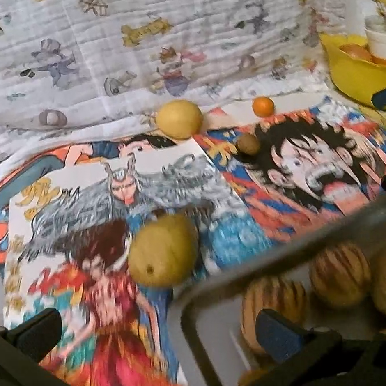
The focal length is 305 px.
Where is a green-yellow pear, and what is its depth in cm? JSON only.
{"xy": [162, 250], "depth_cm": 22.6}
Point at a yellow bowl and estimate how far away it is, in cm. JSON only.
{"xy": [357, 72], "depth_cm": 36.8}
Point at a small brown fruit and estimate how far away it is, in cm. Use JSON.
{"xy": [249, 143], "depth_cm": 35.2}
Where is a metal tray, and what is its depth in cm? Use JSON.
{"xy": [280, 254], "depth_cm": 24.8}
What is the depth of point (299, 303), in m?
0.18
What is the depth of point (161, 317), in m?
0.24
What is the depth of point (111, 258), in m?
0.28
